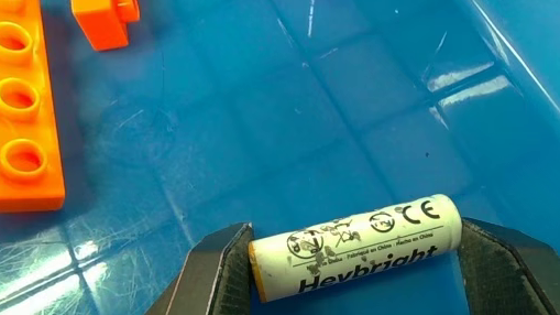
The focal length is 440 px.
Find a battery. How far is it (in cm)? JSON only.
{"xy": [353, 246], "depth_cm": 9.7}
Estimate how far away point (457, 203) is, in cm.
11.2
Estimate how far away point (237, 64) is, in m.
0.123
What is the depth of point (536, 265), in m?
0.072
